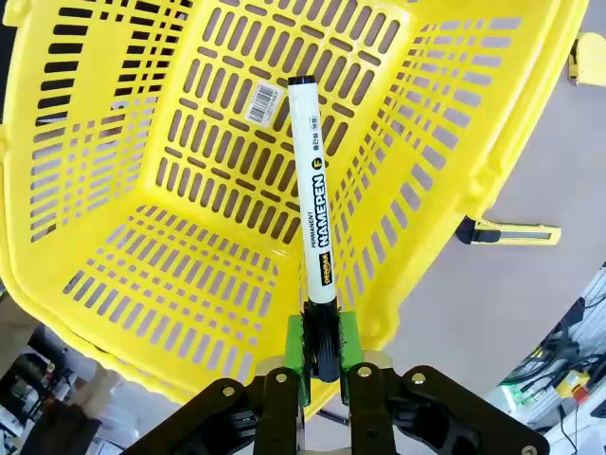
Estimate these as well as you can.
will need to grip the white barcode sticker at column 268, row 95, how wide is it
2.5 centimeters.
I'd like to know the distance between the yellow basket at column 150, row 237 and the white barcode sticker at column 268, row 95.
17.5 centimeters.
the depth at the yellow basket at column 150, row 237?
31.0 centimeters.
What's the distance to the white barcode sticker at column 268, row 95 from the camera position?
29.6 centimeters.
